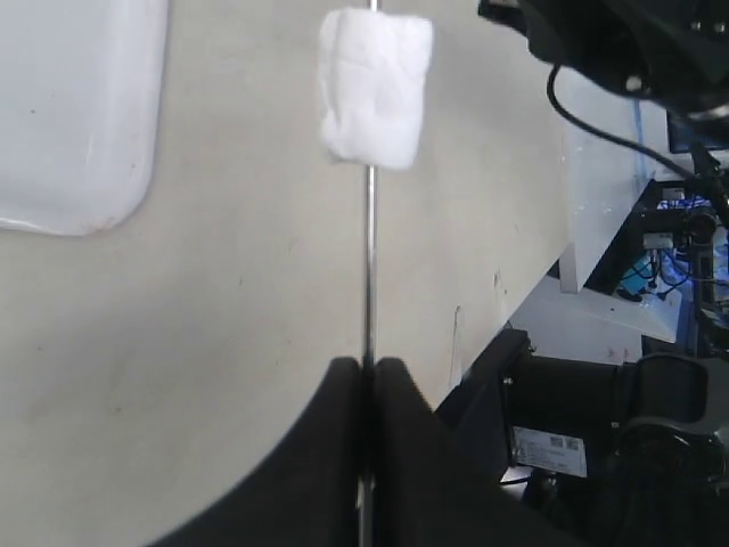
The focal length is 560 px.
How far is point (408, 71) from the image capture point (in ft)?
0.323

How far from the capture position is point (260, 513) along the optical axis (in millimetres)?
64

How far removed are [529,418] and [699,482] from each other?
0.434ft

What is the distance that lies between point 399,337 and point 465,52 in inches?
10.96

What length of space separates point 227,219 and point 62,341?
90 millimetres

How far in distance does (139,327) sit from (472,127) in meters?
0.386

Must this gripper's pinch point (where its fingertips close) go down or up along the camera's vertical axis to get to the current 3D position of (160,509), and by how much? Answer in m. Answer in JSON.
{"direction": "down", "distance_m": 0.072}

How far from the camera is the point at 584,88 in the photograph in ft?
3.092

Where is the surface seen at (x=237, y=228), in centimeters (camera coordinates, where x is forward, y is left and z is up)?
(26.6, 5.9, 0.9)

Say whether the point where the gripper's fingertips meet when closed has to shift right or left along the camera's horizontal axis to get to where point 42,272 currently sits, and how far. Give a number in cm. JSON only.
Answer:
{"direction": "left", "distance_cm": 10.9}

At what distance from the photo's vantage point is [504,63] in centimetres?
60.6

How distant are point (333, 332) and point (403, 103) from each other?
24.2 centimetres

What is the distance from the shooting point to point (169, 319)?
0.759ft

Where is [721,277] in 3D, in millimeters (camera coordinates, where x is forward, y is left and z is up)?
(1383, -876, -72)

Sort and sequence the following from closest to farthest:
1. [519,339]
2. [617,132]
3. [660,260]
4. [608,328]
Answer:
[519,339], [617,132], [660,260], [608,328]

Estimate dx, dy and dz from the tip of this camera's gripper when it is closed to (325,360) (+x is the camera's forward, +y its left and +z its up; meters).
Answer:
(0.200, 0.023, -0.032)

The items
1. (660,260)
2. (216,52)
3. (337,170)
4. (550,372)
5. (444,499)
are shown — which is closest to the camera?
(444,499)

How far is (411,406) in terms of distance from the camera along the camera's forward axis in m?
0.094

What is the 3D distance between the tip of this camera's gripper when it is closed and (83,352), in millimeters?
129

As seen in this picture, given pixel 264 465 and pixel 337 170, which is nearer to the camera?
pixel 264 465

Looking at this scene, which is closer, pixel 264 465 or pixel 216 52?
pixel 264 465

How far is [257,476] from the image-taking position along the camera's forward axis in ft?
0.239

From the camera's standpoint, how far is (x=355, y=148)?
9.8 centimetres

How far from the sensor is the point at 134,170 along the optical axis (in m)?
0.212

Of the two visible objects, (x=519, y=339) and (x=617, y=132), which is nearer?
(x=519, y=339)

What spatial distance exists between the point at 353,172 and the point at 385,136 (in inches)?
10.02

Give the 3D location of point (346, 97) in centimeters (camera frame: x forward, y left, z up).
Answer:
(9.7, 0.3, 2.6)
